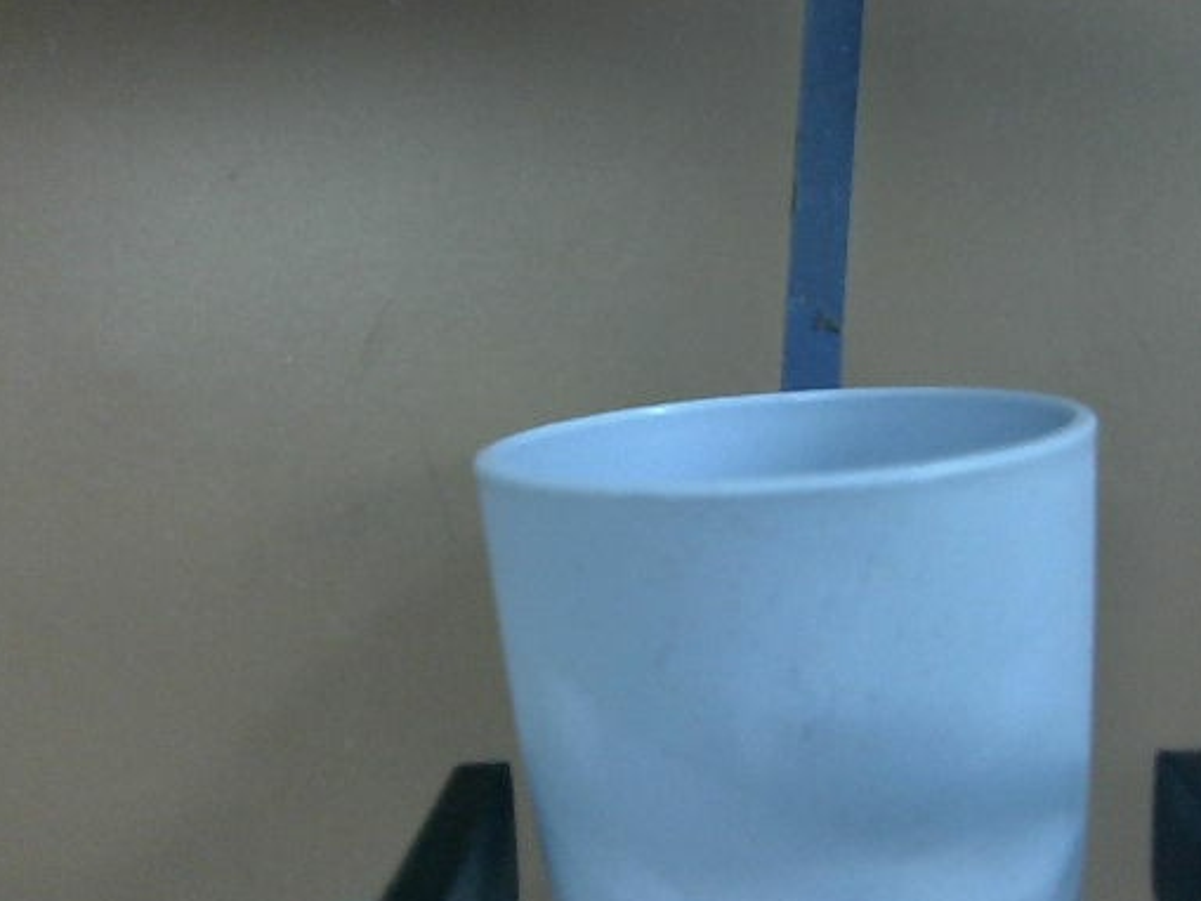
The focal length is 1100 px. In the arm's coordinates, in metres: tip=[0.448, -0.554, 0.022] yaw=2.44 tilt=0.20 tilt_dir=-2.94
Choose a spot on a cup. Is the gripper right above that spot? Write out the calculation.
Cup: at (796, 614)
Going straight down, the gripper lands at: (827, 787)
Gap right in the picture ≈ -0.011 m
Gap up in the picture ≈ 0.031 m
Picture right, in the arm's axes = (cos(yaw), sin(yaw)) = (cos(2.44), sin(2.44)) = (-0.764, 0.645)
Picture up, in the arm's axes = (-sin(yaw), cos(yaw)) = (-0.645, -0.764)
Move = gap right × picture right + gap up × picture up = -0.011 × (-0.764, 0.645) + 0.031 × (-0.645, -0.764) = (-0.012, -0.031) m
Goal = tip + move = (0.448, -0.554) + (-0.012, -0.031) = (0.436, -0.585) m
Distance to move = √((-0.012)² + (-0.031)²) = 0.033 m
Lined up (within 0.02 m)? 0.033 ≥ 0.02, so no
